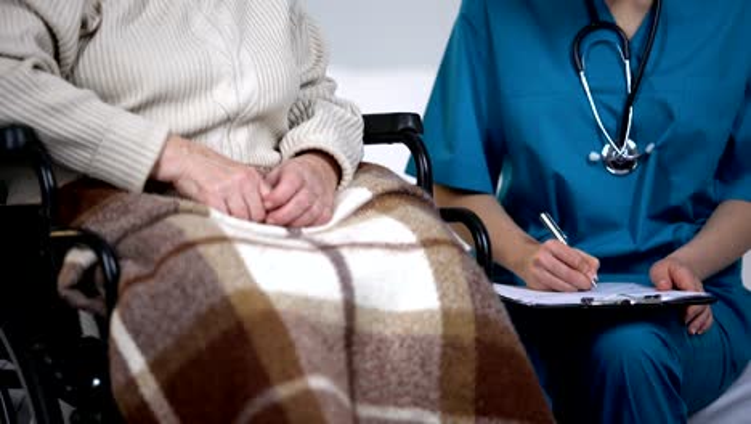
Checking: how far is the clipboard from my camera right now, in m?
1.95 metres
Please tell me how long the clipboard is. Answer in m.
0.27 metres
